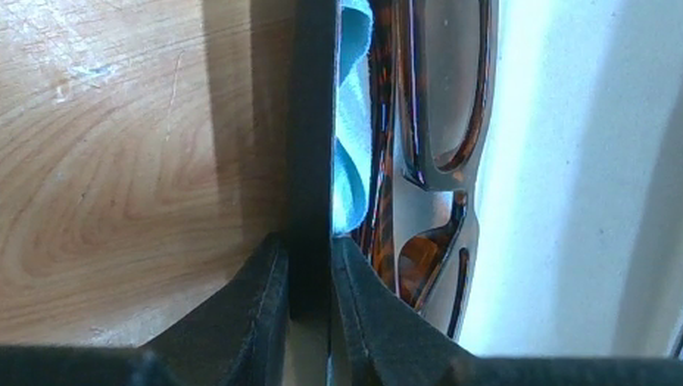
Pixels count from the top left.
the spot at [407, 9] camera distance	0.13 m
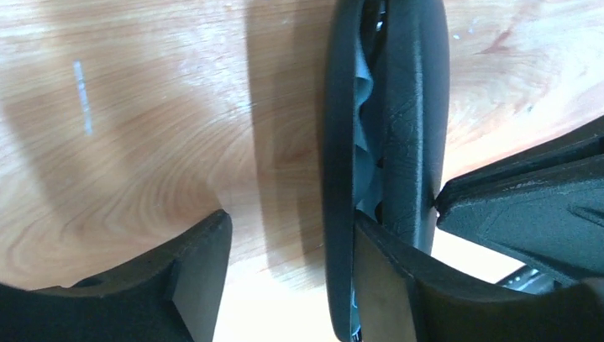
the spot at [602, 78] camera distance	0.28 m
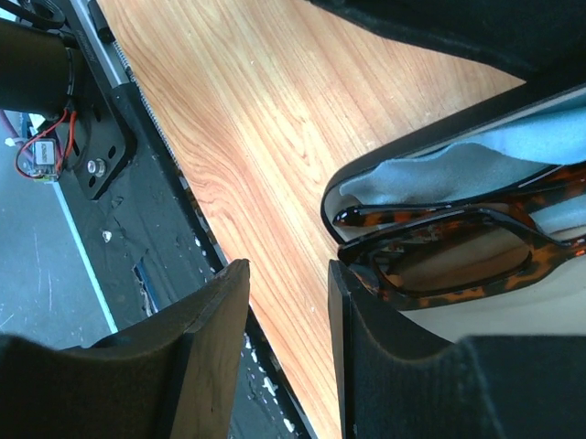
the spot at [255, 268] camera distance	0.23 m
